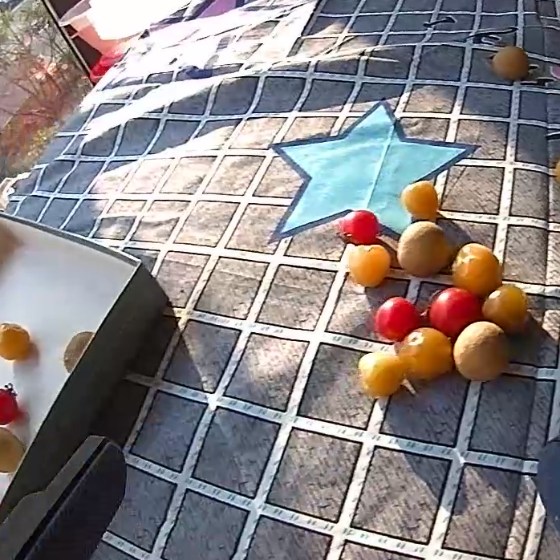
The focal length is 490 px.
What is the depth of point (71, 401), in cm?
22.2
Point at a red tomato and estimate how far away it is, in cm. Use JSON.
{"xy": [455, 308], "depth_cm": 21.2}
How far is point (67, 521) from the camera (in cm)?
7.8
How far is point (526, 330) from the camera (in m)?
0.22
